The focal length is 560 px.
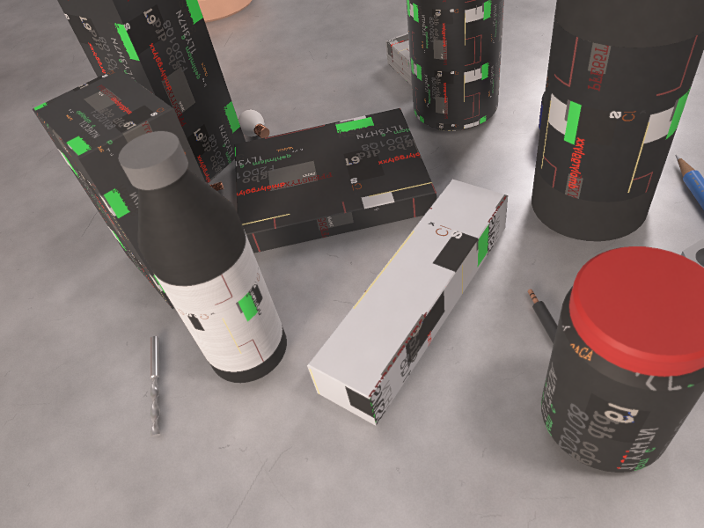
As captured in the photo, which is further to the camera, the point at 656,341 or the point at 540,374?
the point at 540,374

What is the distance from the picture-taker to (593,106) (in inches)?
13.60

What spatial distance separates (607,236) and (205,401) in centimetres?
31.5

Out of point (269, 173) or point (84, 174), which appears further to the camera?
point (269, 173)

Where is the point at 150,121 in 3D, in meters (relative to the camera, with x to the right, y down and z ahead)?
(-0.125, -0.088, 0.346)

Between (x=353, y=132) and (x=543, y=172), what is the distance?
0.185 m

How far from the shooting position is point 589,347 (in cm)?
25.2

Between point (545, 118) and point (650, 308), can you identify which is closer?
point (650, 308)

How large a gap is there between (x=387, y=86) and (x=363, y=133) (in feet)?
0.393

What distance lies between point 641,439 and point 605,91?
0.199m

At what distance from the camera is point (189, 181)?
0.936 ft

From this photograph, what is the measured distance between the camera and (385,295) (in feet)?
1.217

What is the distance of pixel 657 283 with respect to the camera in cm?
25.1

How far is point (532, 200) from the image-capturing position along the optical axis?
0.453m

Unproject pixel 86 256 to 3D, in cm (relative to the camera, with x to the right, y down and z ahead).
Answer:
(-23.4, -0.7, 49.4)

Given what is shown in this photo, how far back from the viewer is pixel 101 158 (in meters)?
0.338

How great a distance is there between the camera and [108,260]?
1.596 feet

